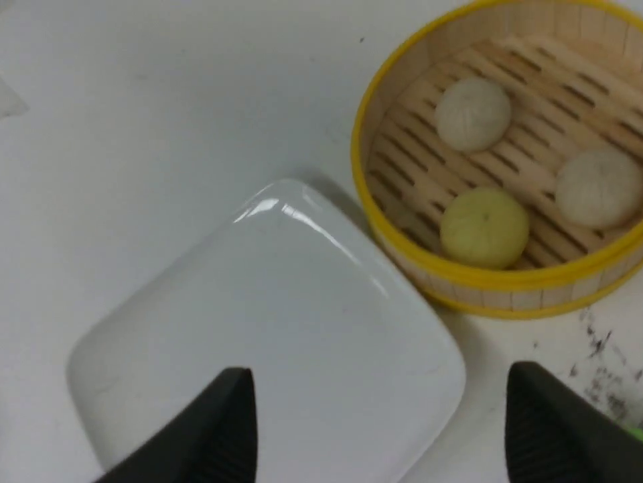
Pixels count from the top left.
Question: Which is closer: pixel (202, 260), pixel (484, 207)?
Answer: pixel (484, 207)

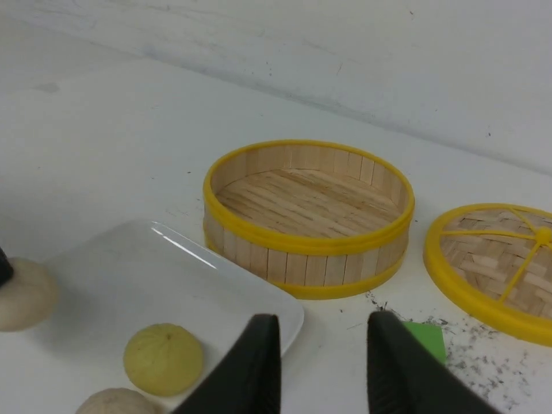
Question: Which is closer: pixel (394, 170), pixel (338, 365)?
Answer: pixel (338, 365)

